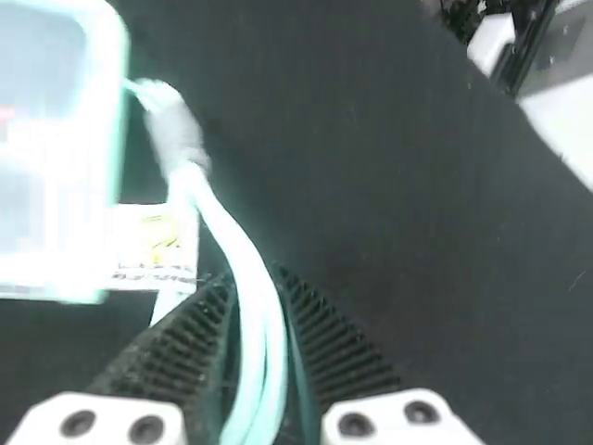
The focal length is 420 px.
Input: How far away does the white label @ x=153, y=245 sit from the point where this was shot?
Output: ~16.5cm
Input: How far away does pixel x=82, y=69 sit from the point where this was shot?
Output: ~16.8cm
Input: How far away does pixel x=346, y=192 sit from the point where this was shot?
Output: ~21.7cm
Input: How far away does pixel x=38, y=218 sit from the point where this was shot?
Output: ~16.1cm
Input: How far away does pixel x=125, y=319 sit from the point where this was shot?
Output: ~17.2cm
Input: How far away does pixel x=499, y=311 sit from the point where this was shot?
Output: ~24.6cm
